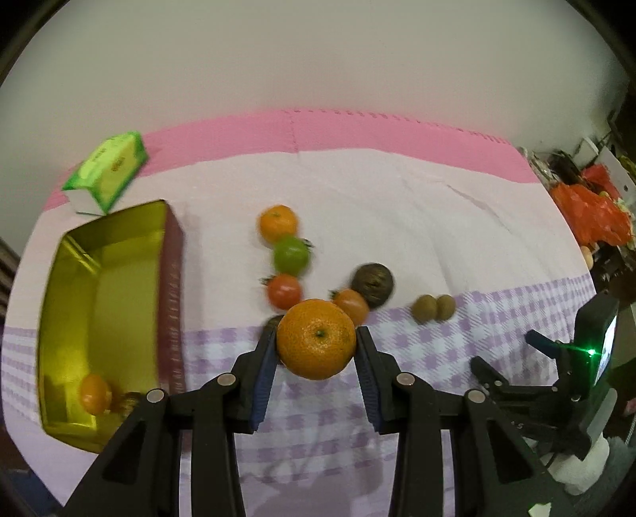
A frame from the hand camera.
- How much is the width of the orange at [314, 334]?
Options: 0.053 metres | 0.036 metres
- 0.036 metres
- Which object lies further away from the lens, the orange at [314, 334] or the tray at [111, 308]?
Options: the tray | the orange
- the tray
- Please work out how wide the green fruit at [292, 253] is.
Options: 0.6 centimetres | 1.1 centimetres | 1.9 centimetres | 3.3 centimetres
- 3.3 centimetres
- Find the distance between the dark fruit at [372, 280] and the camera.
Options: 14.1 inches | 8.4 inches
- 8.4 inches
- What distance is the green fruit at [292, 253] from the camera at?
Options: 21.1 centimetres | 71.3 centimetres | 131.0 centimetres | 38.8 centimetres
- 21.1 centimetres
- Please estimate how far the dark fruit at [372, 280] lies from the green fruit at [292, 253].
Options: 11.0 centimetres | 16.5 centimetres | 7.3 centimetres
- 7.3 centimetres
